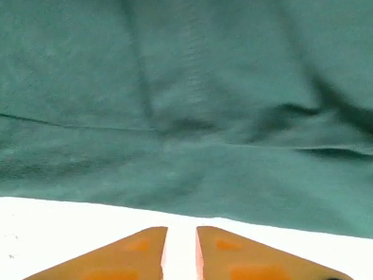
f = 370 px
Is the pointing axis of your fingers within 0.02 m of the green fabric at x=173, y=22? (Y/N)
N

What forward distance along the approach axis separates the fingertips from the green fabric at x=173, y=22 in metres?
0.083 m ahead.

